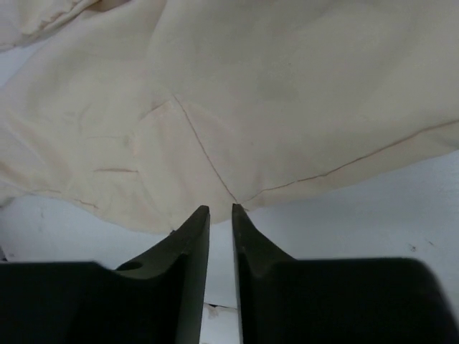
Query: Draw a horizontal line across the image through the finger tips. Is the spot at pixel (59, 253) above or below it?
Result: Below
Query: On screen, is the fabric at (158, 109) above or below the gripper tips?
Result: Above
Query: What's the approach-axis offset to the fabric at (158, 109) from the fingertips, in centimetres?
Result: About 9.4 centimetres
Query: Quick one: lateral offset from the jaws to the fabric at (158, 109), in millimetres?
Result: Left: 49 millimetres
